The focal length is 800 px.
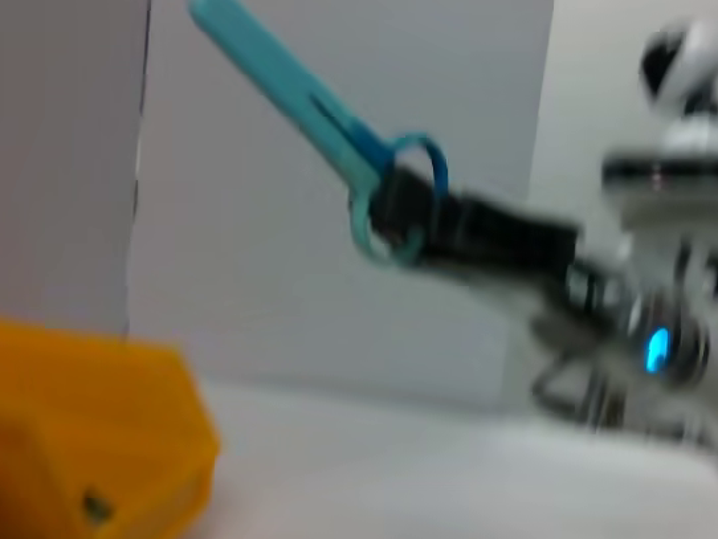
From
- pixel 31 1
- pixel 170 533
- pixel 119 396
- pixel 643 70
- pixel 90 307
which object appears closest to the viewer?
pixel 170 533

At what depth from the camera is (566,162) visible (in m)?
2.492

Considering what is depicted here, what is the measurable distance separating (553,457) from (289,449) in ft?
0.774

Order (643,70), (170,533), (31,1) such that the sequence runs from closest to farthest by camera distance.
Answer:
(170,533) → (31,1) → (643,70)

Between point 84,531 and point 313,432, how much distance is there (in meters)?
0.368

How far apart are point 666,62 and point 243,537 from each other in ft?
6.178

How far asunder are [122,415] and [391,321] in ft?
1.218

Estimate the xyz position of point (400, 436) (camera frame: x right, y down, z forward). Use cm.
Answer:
(3.8, 15.4, 74.1)

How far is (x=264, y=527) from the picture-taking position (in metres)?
0.538

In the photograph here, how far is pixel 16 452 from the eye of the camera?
376 mm

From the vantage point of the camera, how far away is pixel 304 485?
612 millimetres

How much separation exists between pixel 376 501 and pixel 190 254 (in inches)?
14.57

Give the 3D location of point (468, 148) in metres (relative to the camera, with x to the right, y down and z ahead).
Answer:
(0.109, -0.120, 0.801)

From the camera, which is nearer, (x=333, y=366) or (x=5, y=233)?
(x=5, y=233)

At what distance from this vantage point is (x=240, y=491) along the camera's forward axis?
59.1 centimetres

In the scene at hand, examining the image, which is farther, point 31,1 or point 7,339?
point 31,1

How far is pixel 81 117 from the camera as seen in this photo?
0.728m

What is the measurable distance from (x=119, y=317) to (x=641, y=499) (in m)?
0.538

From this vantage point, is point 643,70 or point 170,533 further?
point 643,70

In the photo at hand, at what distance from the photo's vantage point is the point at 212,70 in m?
0.827

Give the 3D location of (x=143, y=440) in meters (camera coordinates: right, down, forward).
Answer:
(-0.134, 0.106, 0.507)

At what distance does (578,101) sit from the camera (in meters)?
2.485

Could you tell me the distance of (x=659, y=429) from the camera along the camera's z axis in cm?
179.6
